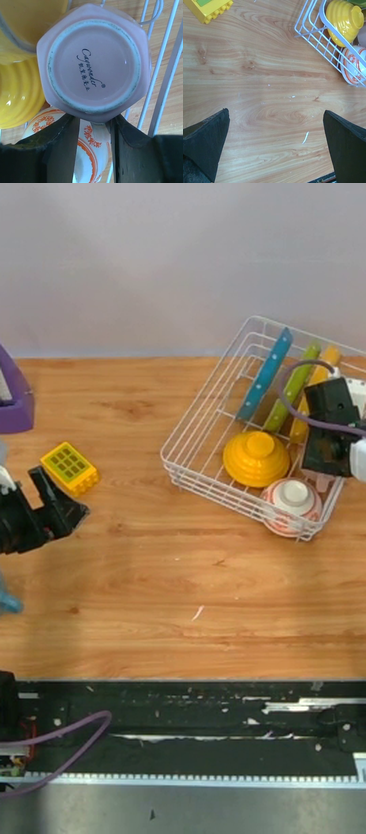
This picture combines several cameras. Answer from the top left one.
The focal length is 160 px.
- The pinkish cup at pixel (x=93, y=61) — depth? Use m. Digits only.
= 0.085
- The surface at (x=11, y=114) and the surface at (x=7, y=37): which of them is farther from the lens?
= surface at (x=11, y=114)
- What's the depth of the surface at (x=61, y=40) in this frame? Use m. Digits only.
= 0.080
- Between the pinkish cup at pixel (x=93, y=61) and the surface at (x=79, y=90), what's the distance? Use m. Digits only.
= 0.019
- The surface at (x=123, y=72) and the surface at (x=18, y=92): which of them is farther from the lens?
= surface at (x=18, y=92)
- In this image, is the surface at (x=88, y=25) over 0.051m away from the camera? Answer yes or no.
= yes
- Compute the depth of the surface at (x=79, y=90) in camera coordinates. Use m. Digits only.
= 0.093
